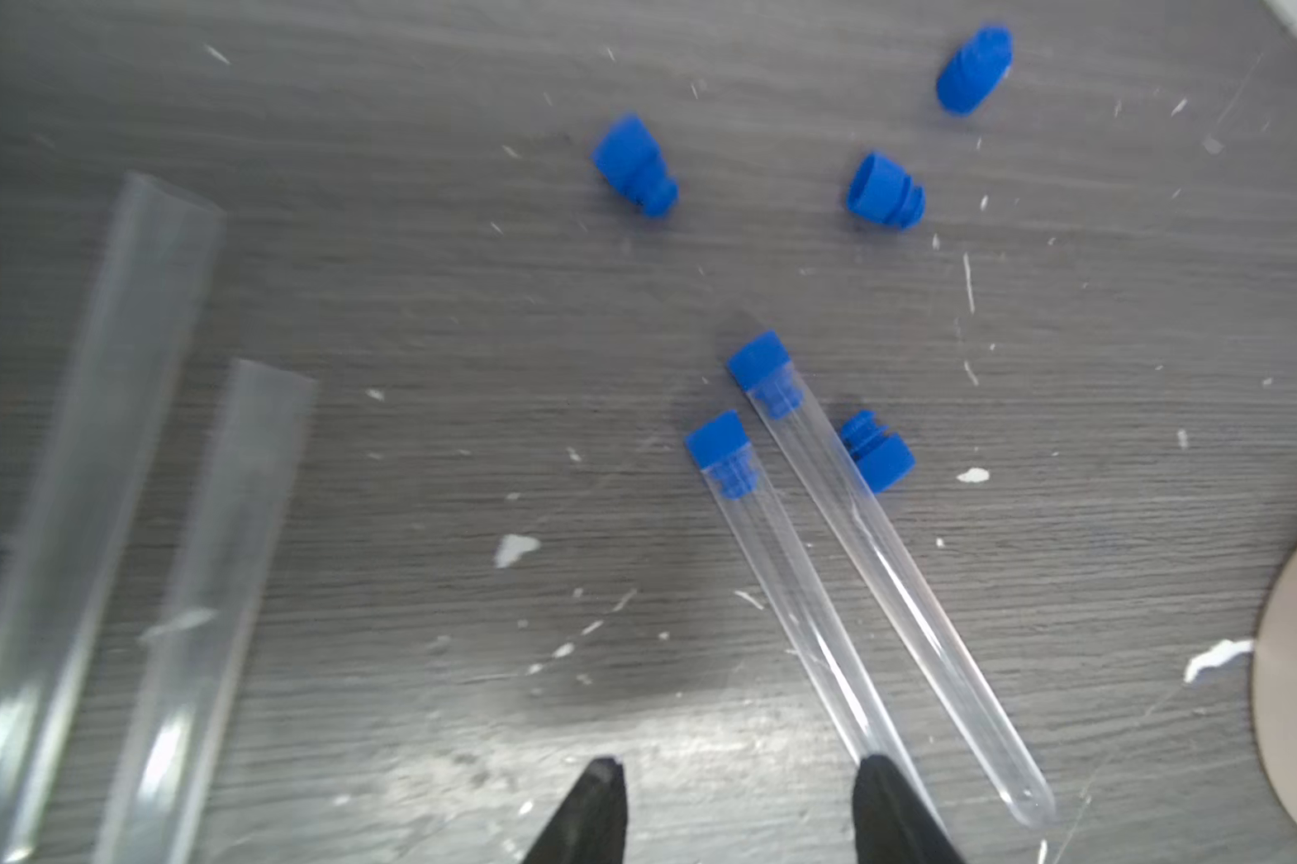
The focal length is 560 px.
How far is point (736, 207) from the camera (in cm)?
15.8
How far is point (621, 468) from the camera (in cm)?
15.0
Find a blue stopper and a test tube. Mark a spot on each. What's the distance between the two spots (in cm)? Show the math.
Blue stopper: pixel (629, 163), depth ≈ 13.9 cm
Test tube: pixel (767, 377), depth ≈ 14.7 cm
Difference in the image plane ≈ 6.0 cm
Depth difference = 14.7 - 13.9 = 0.8 cm
Straight-line distance = sqrt(difference in the image plane^2 + depth difference^2) = sqrt(6.0^2 + 0.8^2) = 6.1 cm
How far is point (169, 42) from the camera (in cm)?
13.0
